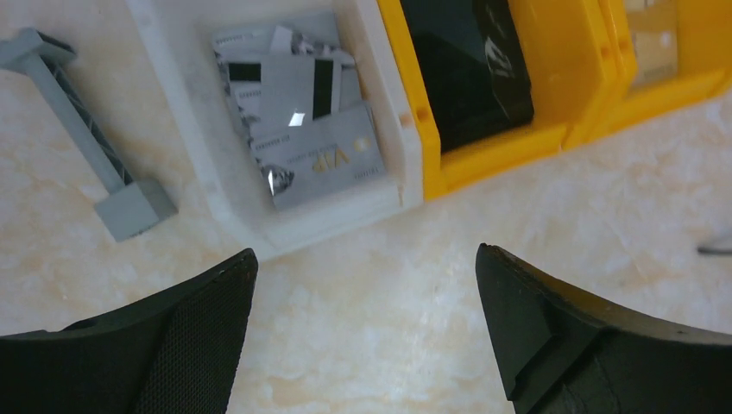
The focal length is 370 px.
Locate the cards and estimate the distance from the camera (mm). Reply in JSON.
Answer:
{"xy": [301, 116], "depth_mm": 264}

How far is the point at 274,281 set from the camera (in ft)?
0.938

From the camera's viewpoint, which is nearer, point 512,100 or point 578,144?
point 578,144

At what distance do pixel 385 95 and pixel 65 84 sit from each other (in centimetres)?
21.2

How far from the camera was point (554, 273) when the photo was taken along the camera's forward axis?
31.0cm

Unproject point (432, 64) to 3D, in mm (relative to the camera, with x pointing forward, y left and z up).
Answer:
(272, -44, 105)

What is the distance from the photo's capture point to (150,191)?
0.817ft

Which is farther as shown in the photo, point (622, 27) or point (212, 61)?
point (212, 61)

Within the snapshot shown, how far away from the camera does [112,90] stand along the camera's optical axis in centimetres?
25.7

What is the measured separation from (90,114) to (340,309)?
0.228 meters

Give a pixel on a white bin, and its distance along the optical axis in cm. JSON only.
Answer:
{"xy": [230, 183], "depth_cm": 21.4}

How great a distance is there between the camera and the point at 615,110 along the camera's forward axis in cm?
24.5

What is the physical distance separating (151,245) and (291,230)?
0.379 ft

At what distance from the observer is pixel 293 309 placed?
0.953 feet

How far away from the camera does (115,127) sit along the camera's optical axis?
26.0cm

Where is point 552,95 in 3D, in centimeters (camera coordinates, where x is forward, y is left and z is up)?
(26.1, -12.6, 7.9)

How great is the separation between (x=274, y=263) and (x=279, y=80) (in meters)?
0.134

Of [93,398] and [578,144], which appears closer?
[93,398]

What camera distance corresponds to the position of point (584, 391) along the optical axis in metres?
0.075
